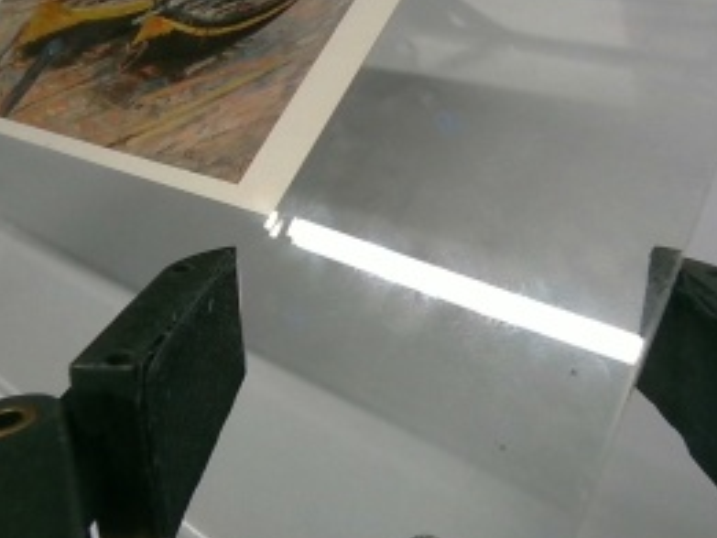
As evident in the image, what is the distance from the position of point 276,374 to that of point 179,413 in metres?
0.102

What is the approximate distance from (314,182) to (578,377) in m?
0.117

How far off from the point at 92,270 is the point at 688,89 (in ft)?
0.729

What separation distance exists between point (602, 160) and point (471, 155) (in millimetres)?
43

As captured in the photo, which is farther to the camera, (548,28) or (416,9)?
(416,9)

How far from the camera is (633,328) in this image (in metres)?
0.152

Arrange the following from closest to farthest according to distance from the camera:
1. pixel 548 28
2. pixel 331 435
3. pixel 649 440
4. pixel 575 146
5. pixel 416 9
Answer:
pixel 649 440, pixel 331 435, pixel 575 146, pixel 548 28, pixel 416 9

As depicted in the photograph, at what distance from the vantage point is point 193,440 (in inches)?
3.26

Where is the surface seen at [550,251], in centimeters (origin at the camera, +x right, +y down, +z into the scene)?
(5.7, -0.5, 17.3)

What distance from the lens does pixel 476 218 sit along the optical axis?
187 mm

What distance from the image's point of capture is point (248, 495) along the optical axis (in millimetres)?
161

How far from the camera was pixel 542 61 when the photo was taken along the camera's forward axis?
0.716ft

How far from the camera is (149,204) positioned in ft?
0.798

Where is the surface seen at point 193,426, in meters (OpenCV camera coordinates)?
(-0.022, 0.021, 0.083)

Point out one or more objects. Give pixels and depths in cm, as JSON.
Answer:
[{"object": "sheet", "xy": [550, 127], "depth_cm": 19.9}]

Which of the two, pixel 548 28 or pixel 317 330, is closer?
pixel 317 330

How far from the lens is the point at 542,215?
18.0 cm

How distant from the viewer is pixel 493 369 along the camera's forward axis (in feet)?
0.519
